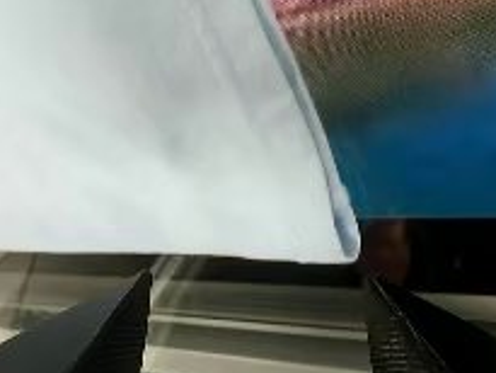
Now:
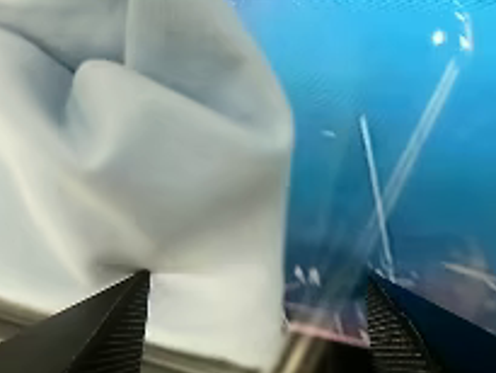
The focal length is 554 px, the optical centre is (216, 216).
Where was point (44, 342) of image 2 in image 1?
on the gripper
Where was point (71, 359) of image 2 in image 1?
on the gripper
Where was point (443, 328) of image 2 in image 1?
on the gripper
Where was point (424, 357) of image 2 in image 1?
on the gripper
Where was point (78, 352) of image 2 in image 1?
on the gripper
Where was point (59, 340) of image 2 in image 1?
on the gripper
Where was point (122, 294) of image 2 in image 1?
on the gripper
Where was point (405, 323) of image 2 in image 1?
on the gripper
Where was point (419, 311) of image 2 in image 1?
on the gripper
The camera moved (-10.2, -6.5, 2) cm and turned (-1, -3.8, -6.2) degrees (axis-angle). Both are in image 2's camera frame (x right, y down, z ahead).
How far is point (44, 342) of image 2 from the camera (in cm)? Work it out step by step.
Same point in image 1: it moves with the camera, so can't triangulate
Estimated depth ~ 12.2 cm
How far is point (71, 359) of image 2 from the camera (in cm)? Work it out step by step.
Same point in image 1: it moves with the camera, so can't triangulate
Estimated depth ~ 12.0 cm
